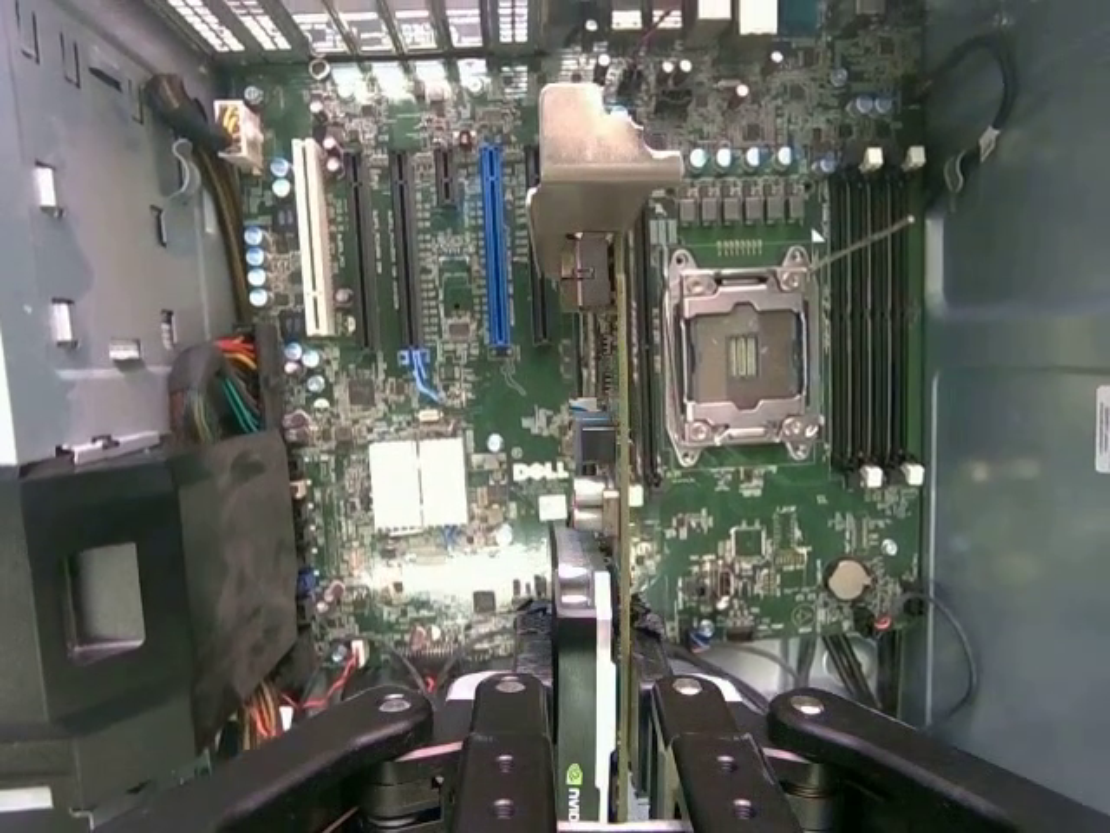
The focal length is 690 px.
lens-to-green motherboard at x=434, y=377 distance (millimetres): 323
